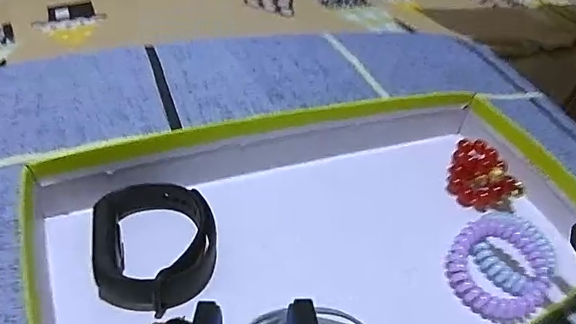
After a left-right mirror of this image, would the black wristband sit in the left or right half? Right
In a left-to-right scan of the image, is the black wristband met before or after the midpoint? Before
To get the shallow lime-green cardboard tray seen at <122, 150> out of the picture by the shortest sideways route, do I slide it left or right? Left
